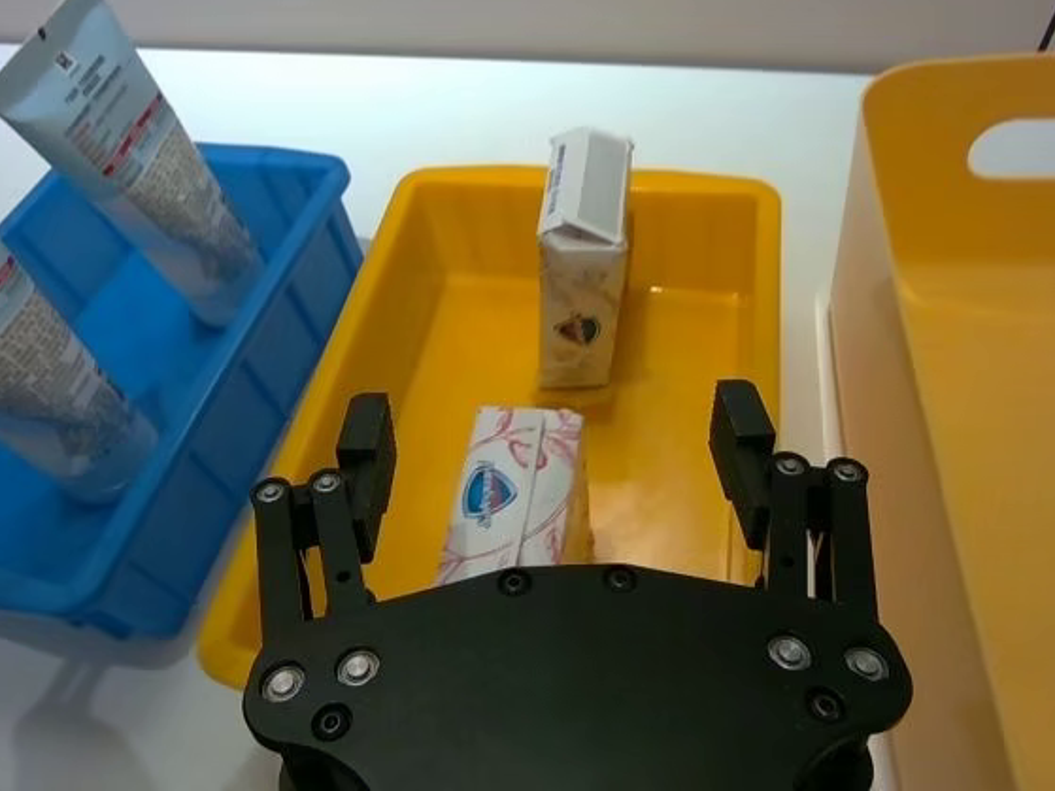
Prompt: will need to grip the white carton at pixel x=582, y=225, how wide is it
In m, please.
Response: 0.032 m.

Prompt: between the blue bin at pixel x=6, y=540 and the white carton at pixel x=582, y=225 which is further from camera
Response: The blue bin.

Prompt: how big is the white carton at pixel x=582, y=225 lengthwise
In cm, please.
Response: 11.6 cm.

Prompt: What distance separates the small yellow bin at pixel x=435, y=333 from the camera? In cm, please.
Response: 39.3 cm.

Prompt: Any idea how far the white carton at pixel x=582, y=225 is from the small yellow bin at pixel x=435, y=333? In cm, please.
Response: 14.1 cm.

